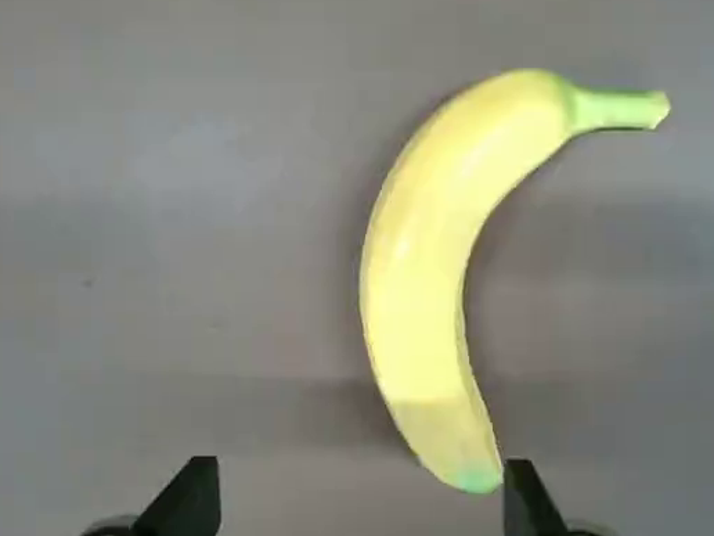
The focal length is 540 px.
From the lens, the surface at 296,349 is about 235 mm away.
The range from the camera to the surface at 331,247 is 228 mm.
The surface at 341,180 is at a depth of 224 mm.
